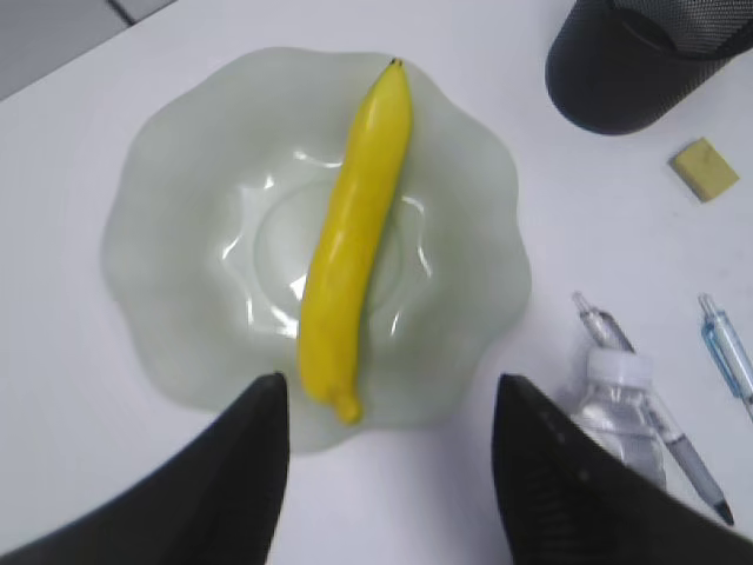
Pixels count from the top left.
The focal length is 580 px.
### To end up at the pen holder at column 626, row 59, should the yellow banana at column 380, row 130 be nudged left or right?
Right

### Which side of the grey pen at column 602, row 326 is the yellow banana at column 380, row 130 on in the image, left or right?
Left

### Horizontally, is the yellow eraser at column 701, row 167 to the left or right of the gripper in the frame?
Right

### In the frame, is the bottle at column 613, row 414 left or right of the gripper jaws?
Right

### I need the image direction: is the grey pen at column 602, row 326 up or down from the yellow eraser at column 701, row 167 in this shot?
Down

